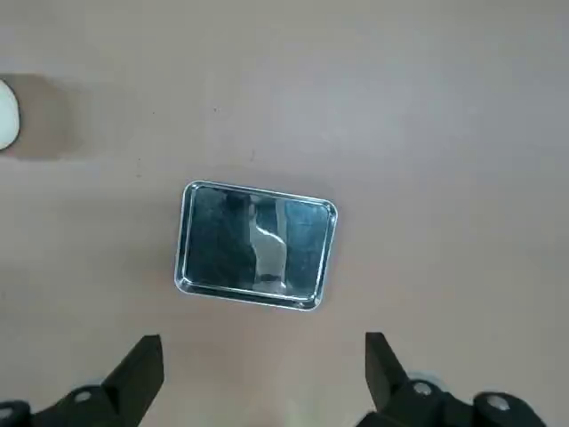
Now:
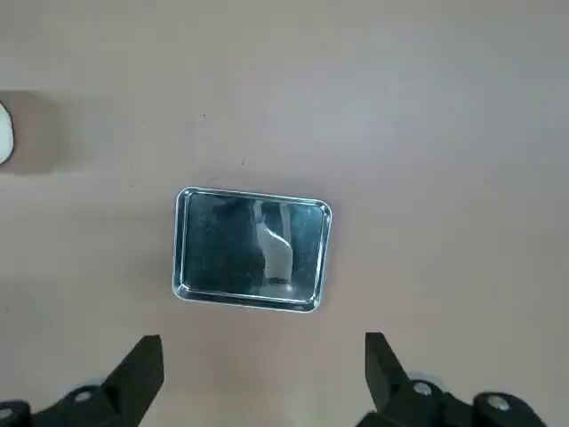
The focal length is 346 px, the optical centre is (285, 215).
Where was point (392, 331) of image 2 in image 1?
[391, 330]
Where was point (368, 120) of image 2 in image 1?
[378, 123]
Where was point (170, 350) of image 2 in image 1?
[169, 343]
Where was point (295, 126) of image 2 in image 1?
[306, 125]
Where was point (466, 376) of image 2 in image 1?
[459, 378]
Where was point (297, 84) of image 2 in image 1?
[310, 83]
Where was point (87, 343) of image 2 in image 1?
[85, 333]
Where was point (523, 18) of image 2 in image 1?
[534, 30]
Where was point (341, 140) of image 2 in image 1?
[351, 141]
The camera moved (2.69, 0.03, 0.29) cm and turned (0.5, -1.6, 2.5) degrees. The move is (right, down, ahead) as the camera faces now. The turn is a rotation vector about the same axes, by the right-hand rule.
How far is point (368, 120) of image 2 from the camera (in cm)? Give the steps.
Same point in image 1: (378, 123)
Lens distortion: small
Corrected for the turn = (378, 123) rotated by (-0.5, 1.6, -2.5) degrees = (384, 121)
Shift in x = 384 - 368 = 16 px
Pixels from centre = 384 - 285 = 99 px
Depth = (focal length * move right - pixels from centre * move ahead) / shift = (346 * 2.69 - 99 * 0.29) / 16 = (930.74 - 28.71) / 16 = 902.03 / 16 = 56.4 cm
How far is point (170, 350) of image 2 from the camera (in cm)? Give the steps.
Same point in image 1: (169, 343)
Lens distortion: small
Corrected for the turn = (169, 343) rotated by (-0.5, 1.6, -2.5) degrees = (185, 350)
Shift in x = 185 - 170 = 15 px
Pixels from centre = 185 - 285 = -100 px
Depth = (focal length * move right - pixels from centre * move ahead) / shift = (346 * 2.69 - (-100) * 0.29) / 15 = (930.74 - (-29)) / 15 = 959.74 / 15 = 64.0 cm
